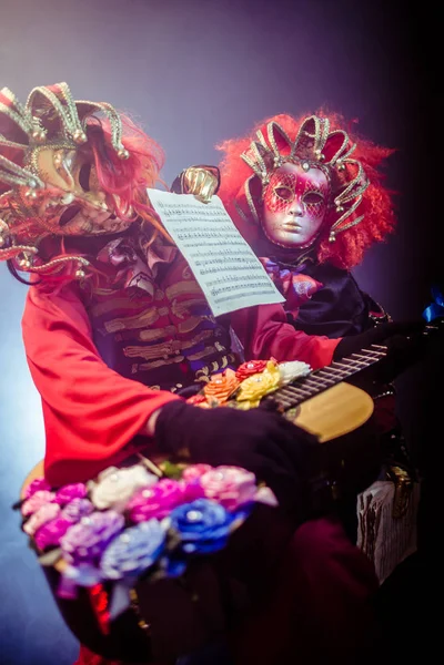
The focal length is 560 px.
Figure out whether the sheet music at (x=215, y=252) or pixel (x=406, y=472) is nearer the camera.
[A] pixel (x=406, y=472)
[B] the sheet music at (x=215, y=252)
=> B
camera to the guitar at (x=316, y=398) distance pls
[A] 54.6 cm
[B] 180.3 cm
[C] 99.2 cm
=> C
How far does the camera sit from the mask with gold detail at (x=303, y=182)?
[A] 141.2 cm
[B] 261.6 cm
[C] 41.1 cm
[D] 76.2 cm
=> A
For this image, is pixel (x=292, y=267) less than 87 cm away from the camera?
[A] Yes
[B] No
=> B
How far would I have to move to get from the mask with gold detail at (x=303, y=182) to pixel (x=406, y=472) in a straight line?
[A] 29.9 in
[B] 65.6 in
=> A
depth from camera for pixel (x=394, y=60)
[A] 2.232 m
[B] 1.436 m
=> B
